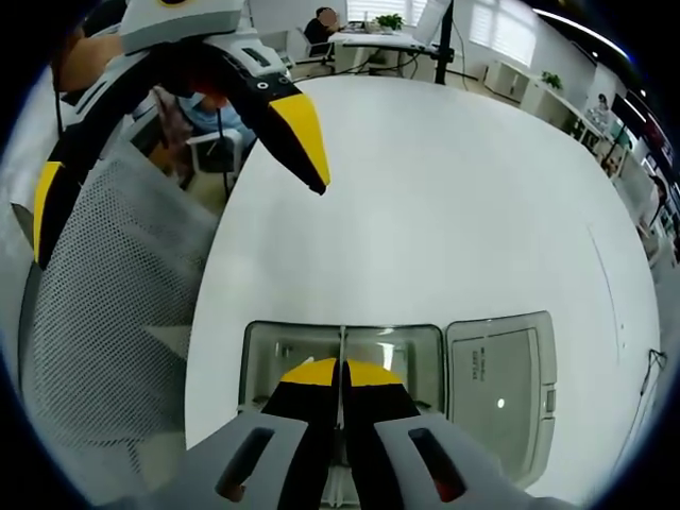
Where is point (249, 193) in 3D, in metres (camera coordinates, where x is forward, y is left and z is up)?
(0.240, 0.107, 0.077)

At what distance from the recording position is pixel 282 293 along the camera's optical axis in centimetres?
18.1

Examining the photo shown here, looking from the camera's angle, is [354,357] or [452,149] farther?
[452,149]

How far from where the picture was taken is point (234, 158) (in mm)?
741

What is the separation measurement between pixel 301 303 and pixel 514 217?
26.5 cm

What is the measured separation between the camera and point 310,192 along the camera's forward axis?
0.235 meters

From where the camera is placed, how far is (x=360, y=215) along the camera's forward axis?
0.217 m

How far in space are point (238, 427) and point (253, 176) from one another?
27.1 cm

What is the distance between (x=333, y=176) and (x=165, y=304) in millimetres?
230

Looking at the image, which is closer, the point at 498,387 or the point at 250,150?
the point at 498,387

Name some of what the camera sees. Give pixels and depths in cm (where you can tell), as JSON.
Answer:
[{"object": "thin clear divider", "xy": [342, 342]}, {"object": "box", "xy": [277, 351], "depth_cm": 15.7}, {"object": "lid", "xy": [505, 373], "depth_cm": 11.5}]

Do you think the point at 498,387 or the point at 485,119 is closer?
the point at 498,387

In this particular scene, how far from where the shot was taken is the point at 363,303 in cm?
17.5

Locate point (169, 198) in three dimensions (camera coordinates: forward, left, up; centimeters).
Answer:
(16.9, 17.0, 6.1)

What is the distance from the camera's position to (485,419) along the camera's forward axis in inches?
3.99

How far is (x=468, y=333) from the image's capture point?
126 mm

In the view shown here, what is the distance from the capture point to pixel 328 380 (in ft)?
0.273

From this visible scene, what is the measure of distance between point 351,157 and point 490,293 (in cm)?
22.2
